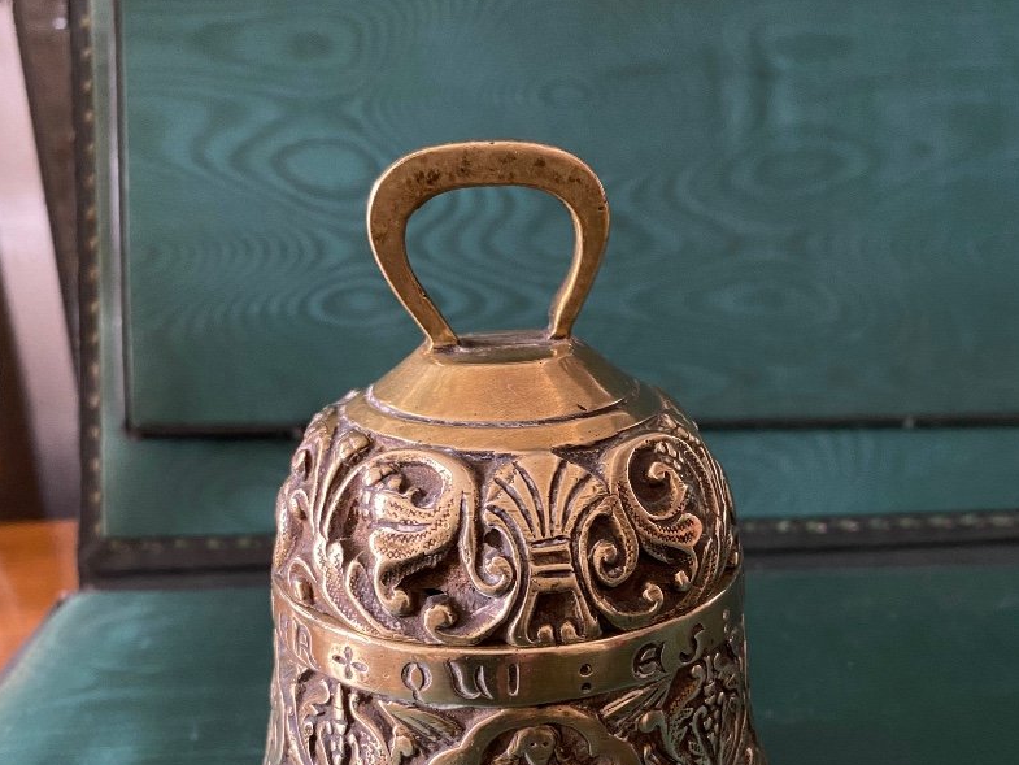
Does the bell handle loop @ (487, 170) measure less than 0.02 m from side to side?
No.
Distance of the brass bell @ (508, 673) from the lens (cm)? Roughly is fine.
19
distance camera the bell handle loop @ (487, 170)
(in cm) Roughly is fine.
19
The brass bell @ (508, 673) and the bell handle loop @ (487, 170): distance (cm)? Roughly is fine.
6
